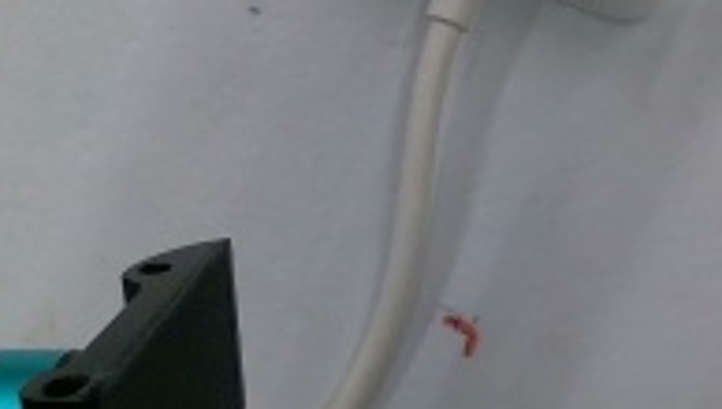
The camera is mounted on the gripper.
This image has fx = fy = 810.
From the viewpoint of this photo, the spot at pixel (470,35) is 20 cm away.
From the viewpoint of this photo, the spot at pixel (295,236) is 20 cm away.
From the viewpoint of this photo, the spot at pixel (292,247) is 20 cm away.
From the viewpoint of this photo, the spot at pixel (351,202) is 20 cm away.
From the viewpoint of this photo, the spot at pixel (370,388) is 19 cm away.
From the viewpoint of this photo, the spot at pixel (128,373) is 8 cm away.
